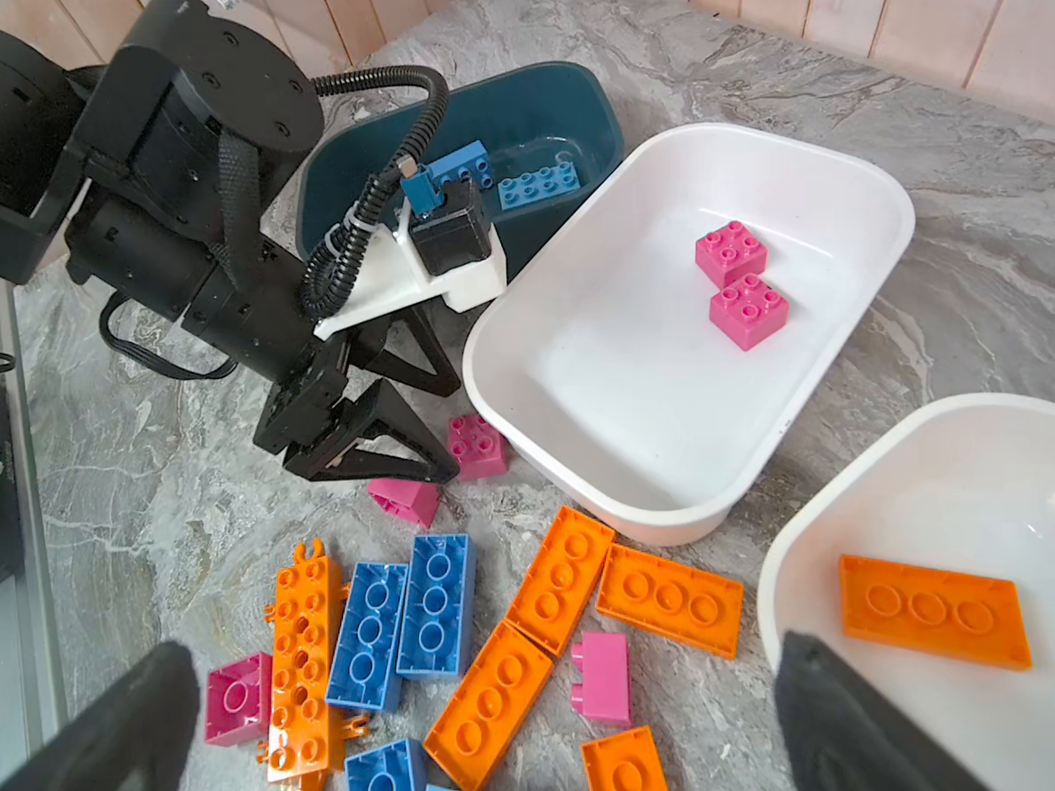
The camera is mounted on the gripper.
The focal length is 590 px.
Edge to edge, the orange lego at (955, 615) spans 0.034 m.
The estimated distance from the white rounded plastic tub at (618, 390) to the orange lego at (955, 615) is 0.182 m.
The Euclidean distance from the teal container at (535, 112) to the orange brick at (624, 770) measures 0.432 m.
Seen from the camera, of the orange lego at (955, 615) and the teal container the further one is the teal container.
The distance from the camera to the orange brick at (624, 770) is 0.255 m.
